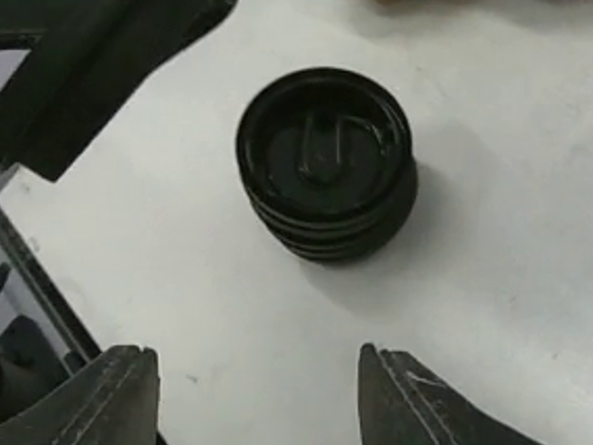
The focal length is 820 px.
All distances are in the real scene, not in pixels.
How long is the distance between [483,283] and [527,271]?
22 mm

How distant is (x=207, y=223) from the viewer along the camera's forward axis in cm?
54.5

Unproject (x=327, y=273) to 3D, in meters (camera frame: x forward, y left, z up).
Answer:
(0.469, -0.017, -0.029)

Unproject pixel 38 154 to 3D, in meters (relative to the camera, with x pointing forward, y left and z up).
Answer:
(0.191, 0.061, 0.016)

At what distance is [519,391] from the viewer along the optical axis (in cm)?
37.6

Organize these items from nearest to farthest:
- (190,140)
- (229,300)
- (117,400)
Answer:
(117,400) → (229,300) → (190,140)

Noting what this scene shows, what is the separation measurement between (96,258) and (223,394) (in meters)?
0.177

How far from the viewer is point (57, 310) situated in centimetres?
58.9

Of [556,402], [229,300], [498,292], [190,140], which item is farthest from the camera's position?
[190,140]

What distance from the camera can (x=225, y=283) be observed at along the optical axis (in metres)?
0.509

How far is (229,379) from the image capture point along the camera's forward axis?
47.1 centimetres

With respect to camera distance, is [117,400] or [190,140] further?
[190,140]

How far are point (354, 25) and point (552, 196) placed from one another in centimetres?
20.9

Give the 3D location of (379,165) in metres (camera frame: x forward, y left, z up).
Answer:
(0.411, -0.041, 0.028)

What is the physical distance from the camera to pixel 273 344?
466 mm

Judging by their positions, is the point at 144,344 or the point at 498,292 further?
the point at 144,344

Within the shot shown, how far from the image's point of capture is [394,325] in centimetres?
42.9

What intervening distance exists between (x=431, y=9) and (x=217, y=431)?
0.965ft

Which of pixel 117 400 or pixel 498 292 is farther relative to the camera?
pixel 498 292

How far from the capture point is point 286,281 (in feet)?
1.588

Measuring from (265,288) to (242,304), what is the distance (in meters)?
0.018

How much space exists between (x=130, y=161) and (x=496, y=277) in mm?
323

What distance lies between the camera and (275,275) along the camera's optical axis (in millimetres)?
490
